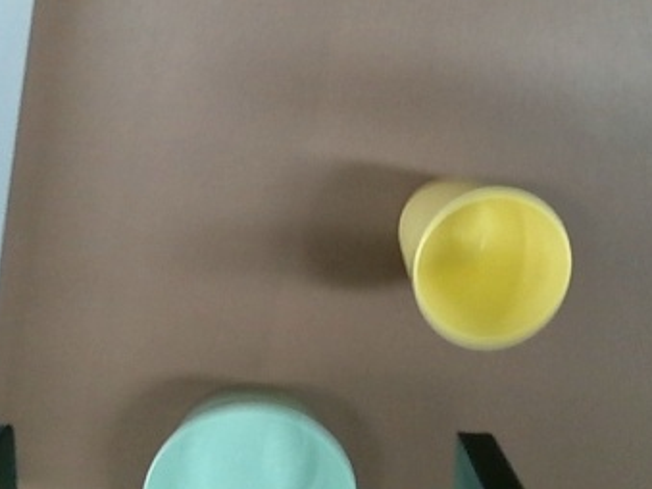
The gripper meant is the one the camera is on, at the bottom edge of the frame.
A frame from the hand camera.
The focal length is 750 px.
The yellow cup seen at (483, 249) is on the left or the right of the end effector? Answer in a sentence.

To line up with the yellow cup seen at (483, 249), the gripper must shift right.

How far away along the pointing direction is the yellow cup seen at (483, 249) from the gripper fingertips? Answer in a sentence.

Along the gripper's pointing direction, the yellow cup seen at (483, 249) lies ahead of the fingertips by 0.251 m.

